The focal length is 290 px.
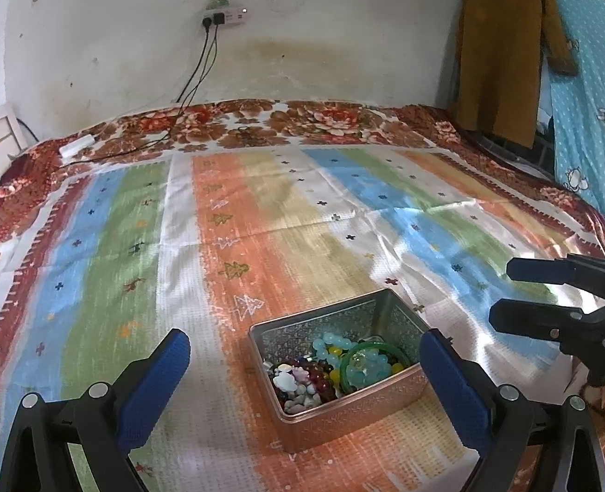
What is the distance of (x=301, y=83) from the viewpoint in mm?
1050

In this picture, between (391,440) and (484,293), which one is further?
(484,293)

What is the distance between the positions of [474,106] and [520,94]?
0.845ft

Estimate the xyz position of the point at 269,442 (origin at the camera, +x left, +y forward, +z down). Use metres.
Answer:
(0.027, 0.191, 0.159)

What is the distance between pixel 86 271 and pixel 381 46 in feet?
4.424

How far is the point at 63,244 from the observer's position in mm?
374

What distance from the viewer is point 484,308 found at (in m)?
0.326

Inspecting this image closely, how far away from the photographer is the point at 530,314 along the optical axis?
0.103 meters

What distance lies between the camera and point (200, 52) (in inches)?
33.12

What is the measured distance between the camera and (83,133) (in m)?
0.792

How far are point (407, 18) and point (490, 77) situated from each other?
0.473 meters

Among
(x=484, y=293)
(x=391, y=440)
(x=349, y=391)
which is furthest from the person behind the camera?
(x=484, y=293)

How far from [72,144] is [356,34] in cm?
121.2

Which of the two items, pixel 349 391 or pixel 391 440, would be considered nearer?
pixel 391 440

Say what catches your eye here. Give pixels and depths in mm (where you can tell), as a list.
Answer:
- striped cloth [252,225]: 462 mm
- open pink metal tin [359,411]: 179 mm
- green bangle [347,367]
- floral blanket [299,118]: 995 mm

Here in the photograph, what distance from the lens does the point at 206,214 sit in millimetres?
481

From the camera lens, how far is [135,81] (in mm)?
815

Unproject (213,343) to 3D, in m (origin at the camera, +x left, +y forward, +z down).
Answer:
(0.092, 0.271, 0.099)
